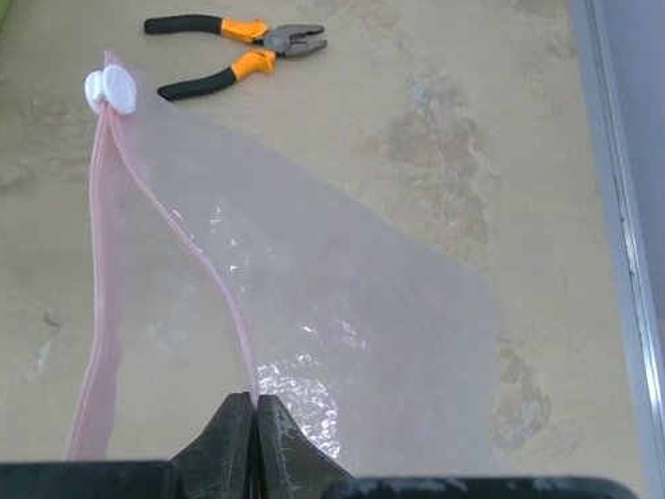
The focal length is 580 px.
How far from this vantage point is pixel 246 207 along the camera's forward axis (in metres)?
0.426

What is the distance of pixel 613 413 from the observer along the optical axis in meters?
0.463

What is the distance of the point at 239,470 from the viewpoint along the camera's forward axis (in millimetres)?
88

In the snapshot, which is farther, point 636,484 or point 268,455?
point 636,484

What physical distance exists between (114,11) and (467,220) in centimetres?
32.2

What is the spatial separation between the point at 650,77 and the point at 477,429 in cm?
35.9

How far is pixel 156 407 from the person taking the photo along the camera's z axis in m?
0.377

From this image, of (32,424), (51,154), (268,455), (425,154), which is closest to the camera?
(268,455)

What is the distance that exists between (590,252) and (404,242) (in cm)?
15.8

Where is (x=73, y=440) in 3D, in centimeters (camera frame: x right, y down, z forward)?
(-16.7, 12.3, 35.4)

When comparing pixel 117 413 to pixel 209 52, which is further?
pixel 209 52

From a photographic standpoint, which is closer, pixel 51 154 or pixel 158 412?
pixel 158 412

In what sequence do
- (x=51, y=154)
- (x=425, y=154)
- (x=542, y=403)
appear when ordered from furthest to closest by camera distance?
(x=425, y=154), (x=542, y=403), (x=51, y=154)

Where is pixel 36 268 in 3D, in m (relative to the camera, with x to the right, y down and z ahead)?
(-0.203, 0.013, 0.379)

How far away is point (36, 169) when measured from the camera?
396 mm

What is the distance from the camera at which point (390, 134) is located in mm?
476

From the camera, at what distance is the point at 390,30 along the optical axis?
50.3cm

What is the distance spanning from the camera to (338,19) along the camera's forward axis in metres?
0.492

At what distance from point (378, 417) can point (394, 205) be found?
160 mm

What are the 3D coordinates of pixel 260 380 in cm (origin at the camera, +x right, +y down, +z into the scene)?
(-5.0, 9.0, 39.6)

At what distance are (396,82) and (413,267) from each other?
157 mm

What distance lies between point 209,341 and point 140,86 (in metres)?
0.200

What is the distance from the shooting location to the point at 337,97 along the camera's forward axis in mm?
473
